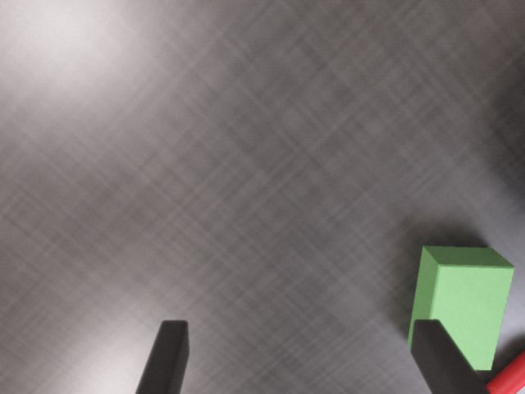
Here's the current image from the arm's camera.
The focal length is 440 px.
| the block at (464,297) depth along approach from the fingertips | 8.9 centimeters |
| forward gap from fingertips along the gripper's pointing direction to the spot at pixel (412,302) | 11.1 centimeters |
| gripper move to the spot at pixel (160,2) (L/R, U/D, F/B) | Left: 5.1 centimeters; up: 8.6 centimeters; forward: 10.9 centimeters |
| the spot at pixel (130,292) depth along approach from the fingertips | 11.1 centimeters |
